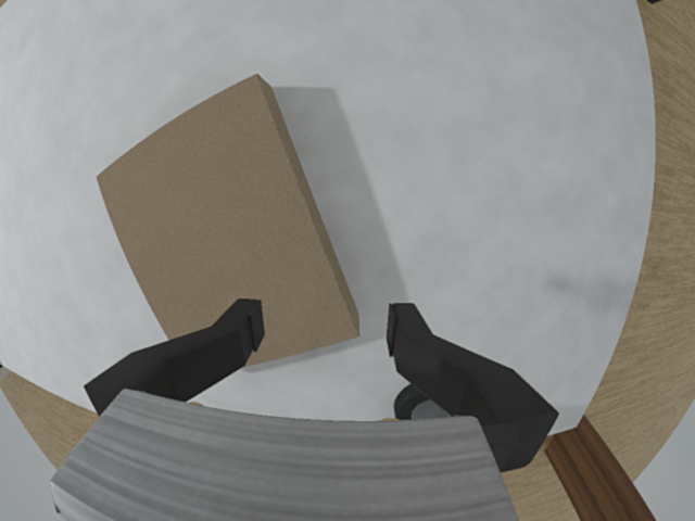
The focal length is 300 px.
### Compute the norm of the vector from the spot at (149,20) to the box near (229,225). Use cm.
28.7 cm

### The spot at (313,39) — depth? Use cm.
23.5 cm

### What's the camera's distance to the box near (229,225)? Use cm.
24.4 cm

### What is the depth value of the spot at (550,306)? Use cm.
31.7 cm

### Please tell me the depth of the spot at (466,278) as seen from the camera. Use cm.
30.7 cm

